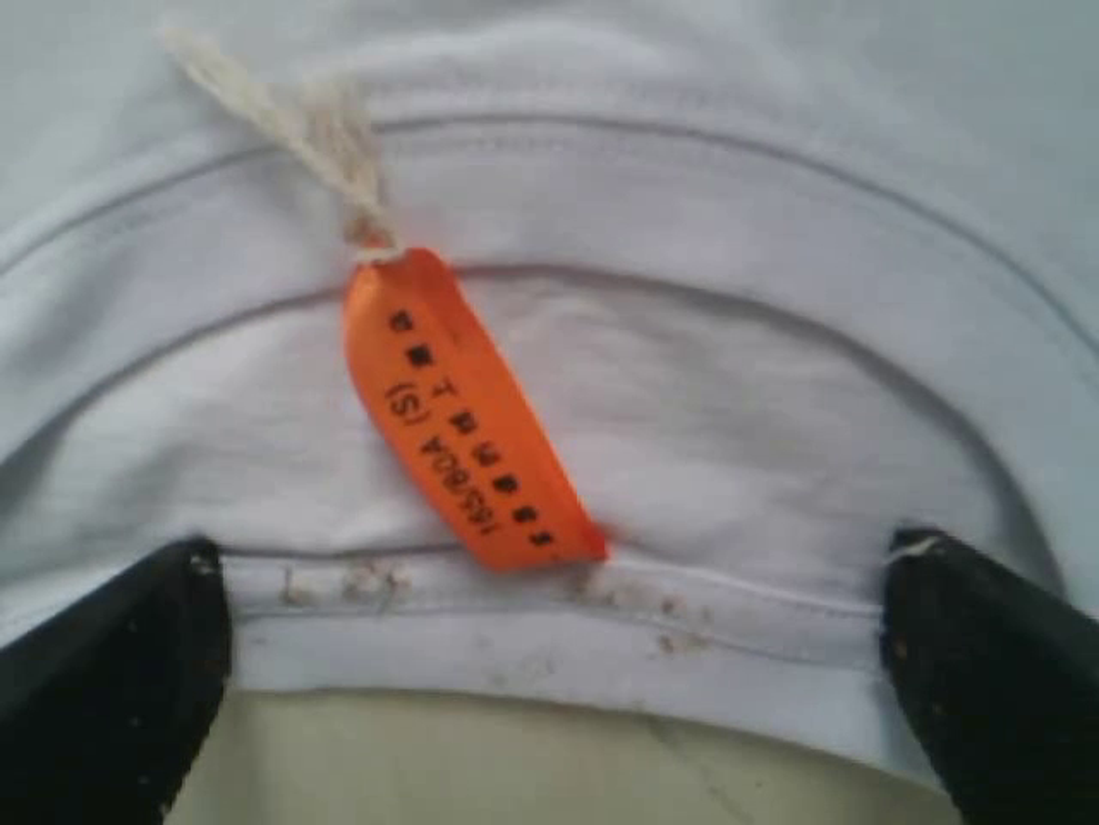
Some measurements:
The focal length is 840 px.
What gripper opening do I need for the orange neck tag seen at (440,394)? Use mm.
17 mm.
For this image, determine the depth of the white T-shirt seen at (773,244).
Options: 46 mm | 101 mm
101 mm
